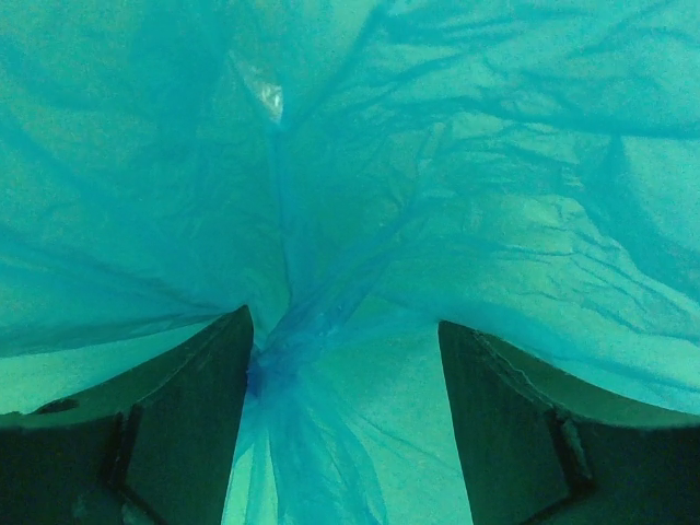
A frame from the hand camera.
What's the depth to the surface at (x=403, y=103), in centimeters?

14.4 centimeters.

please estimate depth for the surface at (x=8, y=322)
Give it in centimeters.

15.3 centimeters.

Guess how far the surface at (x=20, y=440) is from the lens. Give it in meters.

0.045 meters.

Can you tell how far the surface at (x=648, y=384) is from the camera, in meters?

0.148 meters.

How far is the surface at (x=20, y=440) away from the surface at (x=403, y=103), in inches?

5.0 inches.

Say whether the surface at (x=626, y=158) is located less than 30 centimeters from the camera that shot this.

Yes.

